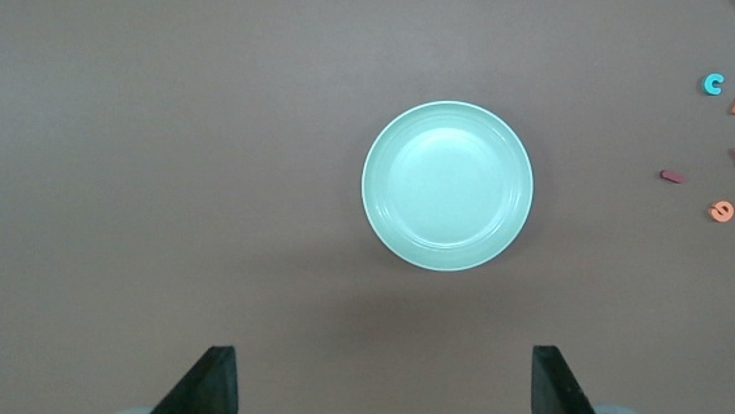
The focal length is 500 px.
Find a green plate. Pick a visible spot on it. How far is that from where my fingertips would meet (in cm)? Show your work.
Where the fingertips would meet: at (385, 357), depth ≈ 16.4 cm
Green plate: at (446, 177), depth ≈ 59.8 cm
Ahead = object depth - fingertip depth = 59.8 - 16.4 = 43.4 cm
Right of the fingertips ≈ 4.5 cm
Down from the fingertips ≈ -5.0 cm
Total distance = √(ahead² + right² + down²) = √(43.4² + 4.5² + (-5.0)²) = 43.9 cm
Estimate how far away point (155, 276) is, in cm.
60.8
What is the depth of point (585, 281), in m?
0.614
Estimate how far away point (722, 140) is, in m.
0.604
